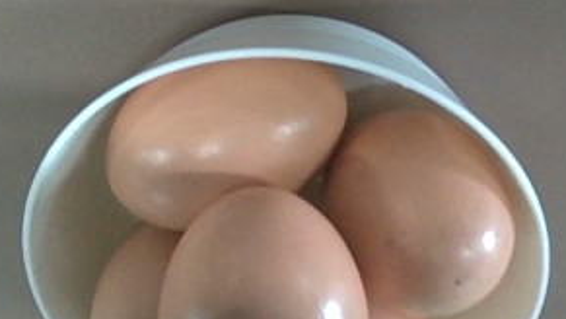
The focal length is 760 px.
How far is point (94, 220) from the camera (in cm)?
19.0
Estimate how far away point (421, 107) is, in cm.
18.2
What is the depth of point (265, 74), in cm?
16.3
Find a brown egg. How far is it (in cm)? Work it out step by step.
Location: (207, 131)
Edge pixels: (107, 176), (343, 93)
Size in pixels = √((343 - 107)² + (176 - 93)²) = 250 px
Physical size ≈ 5.7 cm
Depth = focal length · physical size / size in pixels = 760 · 5.7 / 250 = 17.3 cm
